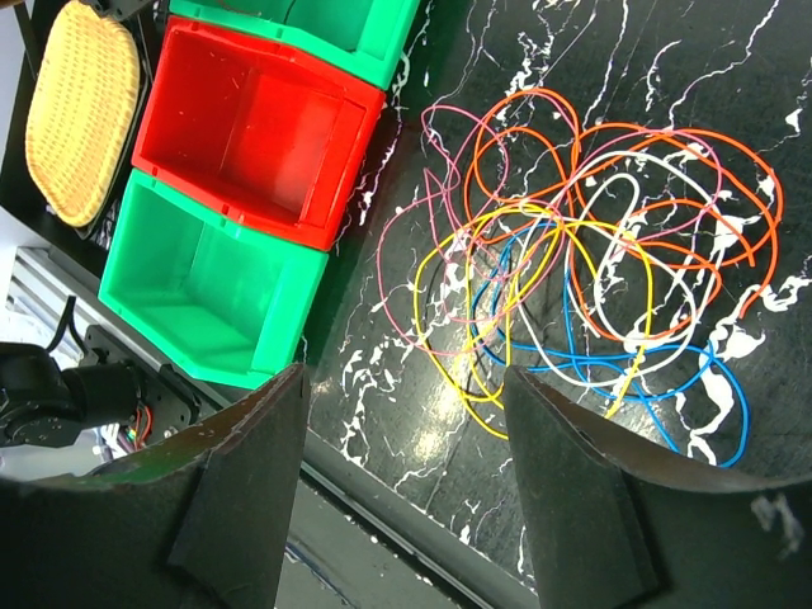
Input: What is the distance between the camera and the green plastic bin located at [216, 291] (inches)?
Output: It's 18.3 in away.
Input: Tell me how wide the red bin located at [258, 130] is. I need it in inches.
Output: 4.7 in, roughly.
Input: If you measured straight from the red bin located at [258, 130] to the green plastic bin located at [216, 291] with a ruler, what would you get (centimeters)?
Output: Looks like 15.2 cm.
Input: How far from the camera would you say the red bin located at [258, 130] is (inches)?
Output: Depth: 17.2 in.
